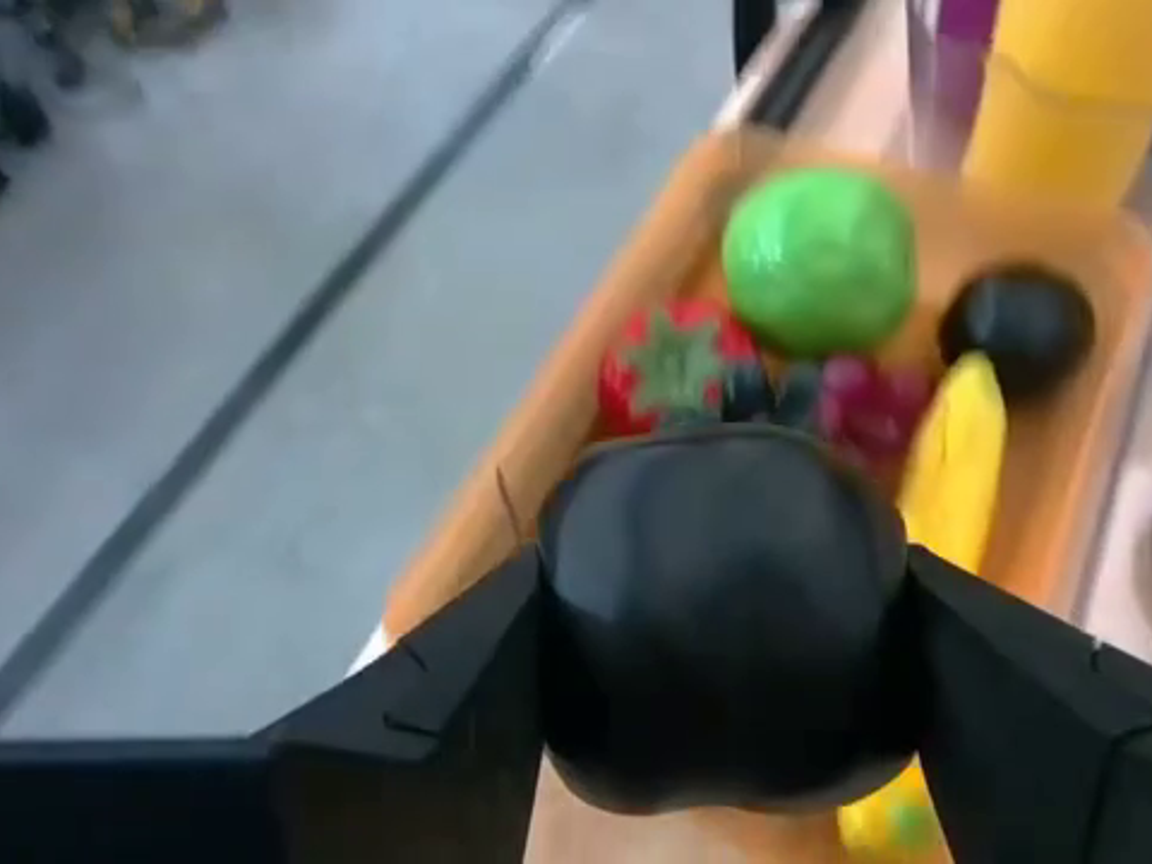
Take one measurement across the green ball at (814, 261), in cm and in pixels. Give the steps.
Physical size ≈ 7.5 cm
Endpoints: (721, 261), (915, 261)
Apparent size = 915 - 721 = 194 px
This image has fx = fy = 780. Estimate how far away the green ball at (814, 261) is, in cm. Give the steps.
Distance = focal length × physical size / apparent size = 780 × 7.5 / 194 = 30.2 cm
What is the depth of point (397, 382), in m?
1.517
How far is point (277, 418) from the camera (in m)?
1.529
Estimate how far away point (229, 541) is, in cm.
140.3
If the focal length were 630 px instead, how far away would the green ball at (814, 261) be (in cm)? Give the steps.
Distance = focal length × physical size / apparent size = 630 × 7.5 / 194 = 24.4 cm
